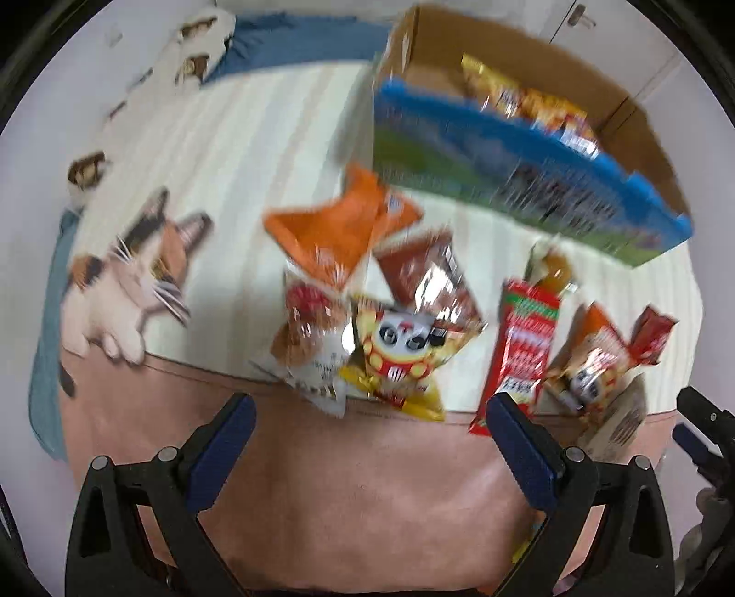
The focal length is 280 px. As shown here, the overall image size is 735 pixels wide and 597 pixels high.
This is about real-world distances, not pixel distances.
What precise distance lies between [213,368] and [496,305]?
220 millimetres

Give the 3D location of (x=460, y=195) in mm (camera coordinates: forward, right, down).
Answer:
(215, 76, -98)

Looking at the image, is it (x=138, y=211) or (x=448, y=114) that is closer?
(x=448, y=114)

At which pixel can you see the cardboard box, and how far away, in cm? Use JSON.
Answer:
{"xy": [528, 152], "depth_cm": 14.6}

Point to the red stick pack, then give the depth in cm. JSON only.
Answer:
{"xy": [524, 349], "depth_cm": 19.9}

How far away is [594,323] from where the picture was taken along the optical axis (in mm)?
193

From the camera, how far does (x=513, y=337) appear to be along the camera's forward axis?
0.200 meters

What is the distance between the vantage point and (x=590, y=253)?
0.216m

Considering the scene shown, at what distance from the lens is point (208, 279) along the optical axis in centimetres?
18.9

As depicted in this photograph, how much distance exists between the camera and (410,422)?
19.1cm

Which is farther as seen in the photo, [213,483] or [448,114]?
[448,114]

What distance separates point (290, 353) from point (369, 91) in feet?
0.887

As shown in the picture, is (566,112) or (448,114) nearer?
(448,114)

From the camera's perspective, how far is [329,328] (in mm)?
191

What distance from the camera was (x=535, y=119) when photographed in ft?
0.699

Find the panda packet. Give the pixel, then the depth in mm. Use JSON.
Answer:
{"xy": [398, 356], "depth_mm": 177}

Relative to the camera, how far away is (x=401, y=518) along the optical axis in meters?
0.180

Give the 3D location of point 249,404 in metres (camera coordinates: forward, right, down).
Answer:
(0.094, -0.045, 0.034)

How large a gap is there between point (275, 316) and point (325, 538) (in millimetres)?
188

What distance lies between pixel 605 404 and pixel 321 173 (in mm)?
330
